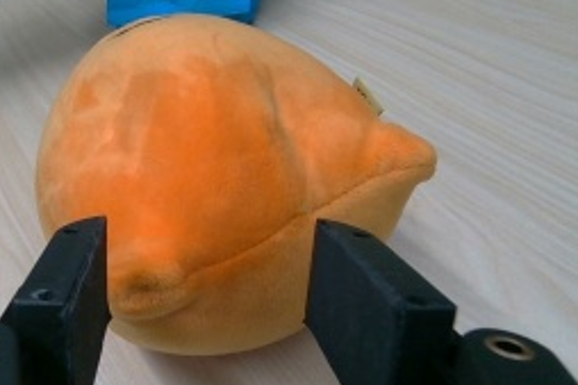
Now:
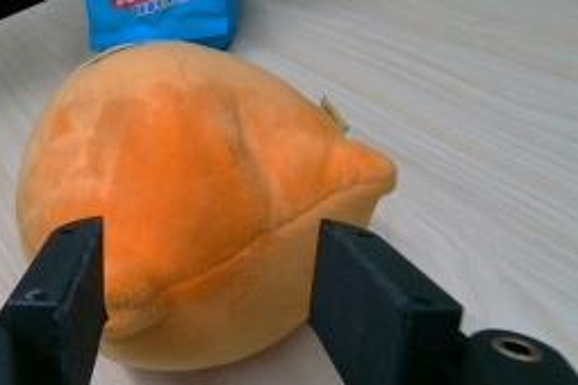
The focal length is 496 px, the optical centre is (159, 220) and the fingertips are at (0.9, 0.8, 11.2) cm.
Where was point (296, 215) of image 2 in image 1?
[332, 199]
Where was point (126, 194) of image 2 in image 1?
[156, 172]
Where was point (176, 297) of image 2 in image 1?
[206, 280]
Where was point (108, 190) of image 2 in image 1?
[136, 166]
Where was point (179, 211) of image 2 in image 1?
[212, 191]
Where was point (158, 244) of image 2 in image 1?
[188, 225]
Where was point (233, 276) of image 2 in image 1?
[265, 260]
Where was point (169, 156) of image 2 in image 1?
[203, 132]
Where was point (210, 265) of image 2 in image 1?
[242, 248]
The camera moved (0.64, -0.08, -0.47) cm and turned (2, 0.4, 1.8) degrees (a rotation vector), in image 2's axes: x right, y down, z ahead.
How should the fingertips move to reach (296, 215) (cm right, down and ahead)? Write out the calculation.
Match in image 1: (332, 199)
Lens distortion: small
Without the rotation = (332, 199) rotated by (-2, -0.4, -1.8) degrees = (327, 211)
Shift in x = 327 - 296 = 31 px
Pixels from centre = 327 - 159 = 168 px
Depth = (focal length * move right - pixels from centre * move ahead) / shift = (496 * 0.64 - 168 * (-0.47)) / 31 = (317.44 - (-78.96)) / 31 = 396.4 / 31 = 12.8 cm
Right of the camera = (x - centre x) * depth / focal length = (296 - 159) * 12.8 / 496 = 3.5 cm
Down from the camera = (y - centre y) * depth / focal length = (215 - 220) * 12.8 / 496 = -0.1 cm
Offset = (right, down, depth) - fingertips = (3.5, -0.1, 12.8) - (0.9, 0.8, 11.2) = (2.6, -0.9, 1.6) cm
If I closed now, would that point be between the fingertips? no
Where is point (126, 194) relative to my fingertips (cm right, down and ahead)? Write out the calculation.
Match in image 1: (156, 172)
Lens distortion: small
Without the rotation = (156, 172) rotated by (-2, -0.4, -1.8) degrees = (151, 190)
Shift in x = 151 - 126 = 25 px
Pixels from centre = 151 - 159 = -8 px
Depth = (focal length * move right - pixels from centre * move ahead) / shift = (496 * 0.64 - (-8) * (-0.47)) / 25 = (317.44 - 3.76) / 25 = 313.68 / 25 = 12.5 cm
Right of the camera = (x - centre x) * depth / focal length = (126 - 159) * 12.5 / 496 = -0.8 cm
Down from the camera = (y - centre y) * depth / focal length = (194 - 220) * 12.5 / 496 = -0.7 cm
Offset = (right, down, depth) - fingertips = (-0.8, -0.7, 12.5) - (0.9, 0.8, 11.2) = (-1.7, -1.5, 1.3) cm
If I closed now, would that point be between the fingertips? no
